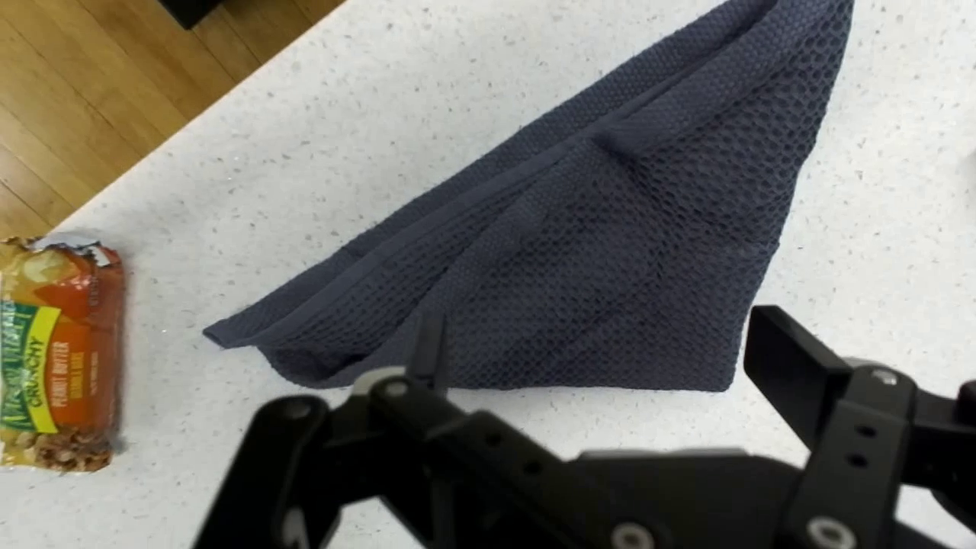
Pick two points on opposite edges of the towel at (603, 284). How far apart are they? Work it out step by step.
Actual size ≈ 15.6 cm
Opposite edges: (510, 137), (670, 389)
Size in the image = √((670 − 510)² + (389 − 137)²) = 299 px
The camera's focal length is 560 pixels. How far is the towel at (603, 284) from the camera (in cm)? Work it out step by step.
Depth = focal length × actual size / size in the image = 560 × 15.6 / 299 = 29.2 cm
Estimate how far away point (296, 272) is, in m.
0.27
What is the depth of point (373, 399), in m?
0.11
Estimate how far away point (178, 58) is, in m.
1.00
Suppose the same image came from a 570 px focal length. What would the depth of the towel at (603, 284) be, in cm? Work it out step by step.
Depth = focal length × actual size / size in the image = 570 × 15.6 / 299 = 29.7 cm
